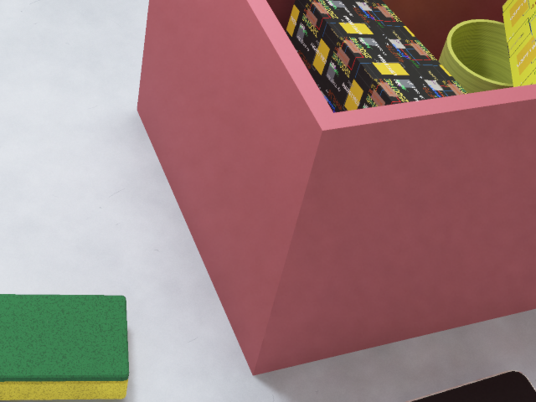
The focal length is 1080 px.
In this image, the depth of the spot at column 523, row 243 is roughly 70.5 cm.
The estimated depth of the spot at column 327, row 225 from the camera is 60.7 cm.
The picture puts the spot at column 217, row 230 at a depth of 72.0 cm.
